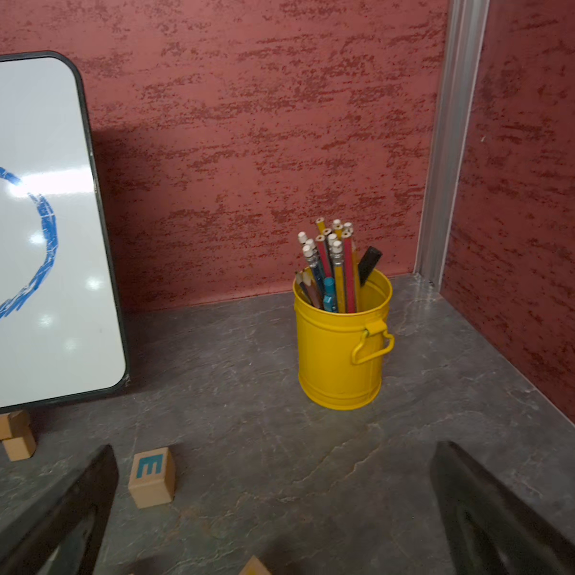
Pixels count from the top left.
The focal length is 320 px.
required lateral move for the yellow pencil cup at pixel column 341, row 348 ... right
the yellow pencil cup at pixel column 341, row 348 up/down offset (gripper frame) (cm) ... down 9.3
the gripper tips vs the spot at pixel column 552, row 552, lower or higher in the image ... higher
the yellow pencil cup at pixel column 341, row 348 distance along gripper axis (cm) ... 17.4
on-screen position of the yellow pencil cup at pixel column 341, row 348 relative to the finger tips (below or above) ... above
